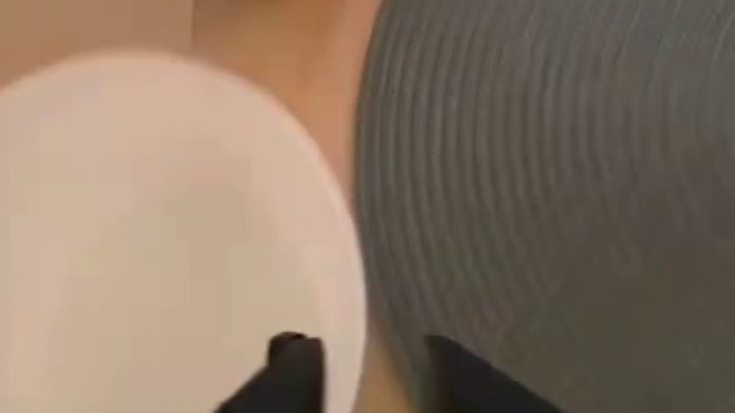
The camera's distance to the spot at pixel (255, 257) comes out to 0.219 meters.
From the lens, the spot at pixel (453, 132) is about 0.224 meters away.
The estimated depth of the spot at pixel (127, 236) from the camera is 0.224 meters.
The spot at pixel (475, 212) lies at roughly 0.213 meters from the camera.
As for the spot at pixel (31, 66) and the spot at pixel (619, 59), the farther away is the spot at pixel (31, 66).
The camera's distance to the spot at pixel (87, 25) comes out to 0.276 meters.
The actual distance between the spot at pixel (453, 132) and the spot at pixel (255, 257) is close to 0.084 meters.
